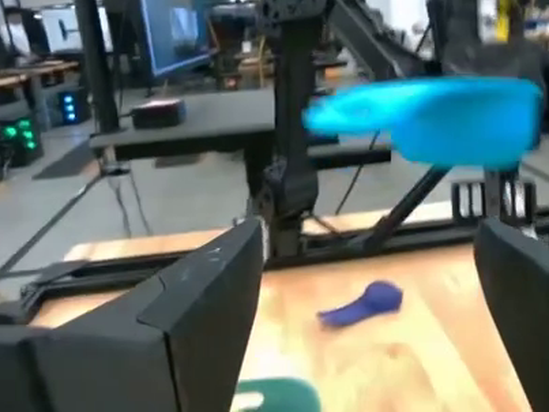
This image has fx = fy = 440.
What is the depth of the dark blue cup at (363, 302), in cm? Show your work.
True size ≈ 12.0 cm
Opposite edges: (317, 316), (401, 292)
Size in the image = √((401 - 317)² + (316 - 292)²) = 87 px
Distance from the camera = focal length × true size / size in the image = 440 × 12.0 / 87 = 60.7 cm
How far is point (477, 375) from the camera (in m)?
0.471
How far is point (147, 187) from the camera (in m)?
3.303
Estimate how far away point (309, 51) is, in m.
0.569
